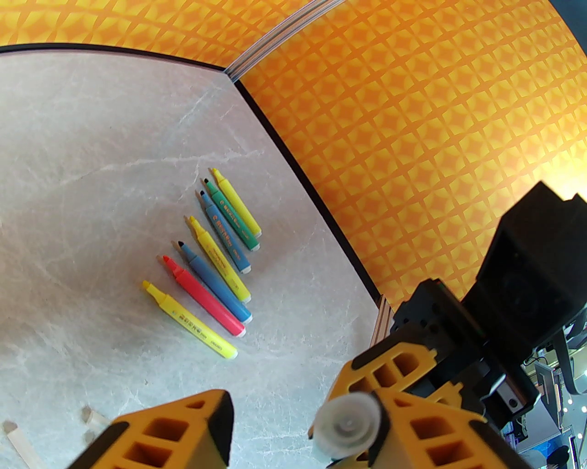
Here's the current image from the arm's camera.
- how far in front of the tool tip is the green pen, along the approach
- 33.3 centimetres
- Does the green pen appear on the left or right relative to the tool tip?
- left
